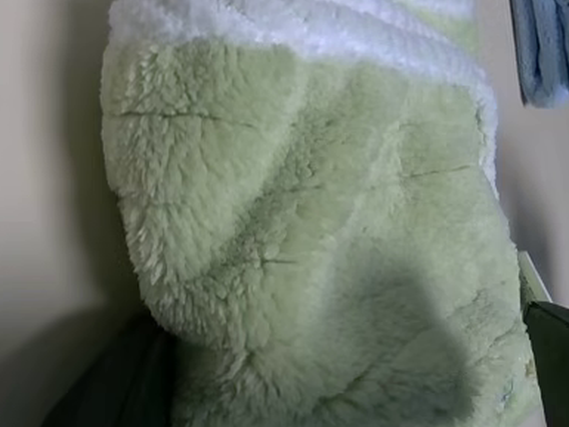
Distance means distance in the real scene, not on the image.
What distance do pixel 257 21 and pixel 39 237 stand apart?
5.4 cm

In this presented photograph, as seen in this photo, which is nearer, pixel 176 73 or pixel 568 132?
pixel 176 73

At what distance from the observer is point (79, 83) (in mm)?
113

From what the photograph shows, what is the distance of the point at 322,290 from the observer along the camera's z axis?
110 mm

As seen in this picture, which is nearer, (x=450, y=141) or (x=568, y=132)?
(x=450, y=141)

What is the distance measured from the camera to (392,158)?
4.89 inches

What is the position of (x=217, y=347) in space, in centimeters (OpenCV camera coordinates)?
(-1.1, 2.4, 10.0)

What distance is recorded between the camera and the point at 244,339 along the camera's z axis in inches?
3.93

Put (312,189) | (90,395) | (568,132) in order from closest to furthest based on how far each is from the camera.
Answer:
(90,395) < (312,189) < (568,132)

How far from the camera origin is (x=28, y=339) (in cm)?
10.0

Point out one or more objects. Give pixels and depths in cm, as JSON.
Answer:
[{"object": "towel", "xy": [305, 220], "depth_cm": 10.8}]

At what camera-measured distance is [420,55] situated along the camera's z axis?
123 mm

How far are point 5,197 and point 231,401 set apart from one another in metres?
0.052

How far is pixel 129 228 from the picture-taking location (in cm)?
10.5

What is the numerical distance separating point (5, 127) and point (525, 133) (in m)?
0.383

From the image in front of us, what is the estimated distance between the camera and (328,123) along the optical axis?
0.114 metres

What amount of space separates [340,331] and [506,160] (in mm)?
288

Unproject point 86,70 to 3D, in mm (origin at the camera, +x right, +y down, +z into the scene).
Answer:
(-38, -27, 115)
